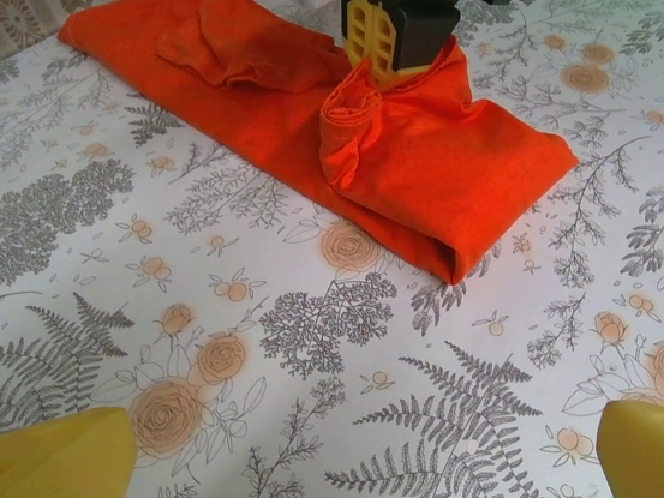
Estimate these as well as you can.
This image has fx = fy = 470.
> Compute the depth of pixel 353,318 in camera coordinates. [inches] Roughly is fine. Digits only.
11
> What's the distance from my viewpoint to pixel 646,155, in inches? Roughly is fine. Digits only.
13
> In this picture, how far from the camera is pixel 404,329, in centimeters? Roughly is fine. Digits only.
27
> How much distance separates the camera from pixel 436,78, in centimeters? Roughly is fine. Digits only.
32
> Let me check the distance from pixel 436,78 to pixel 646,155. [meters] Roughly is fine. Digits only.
0.17
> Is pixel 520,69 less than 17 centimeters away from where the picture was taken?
No
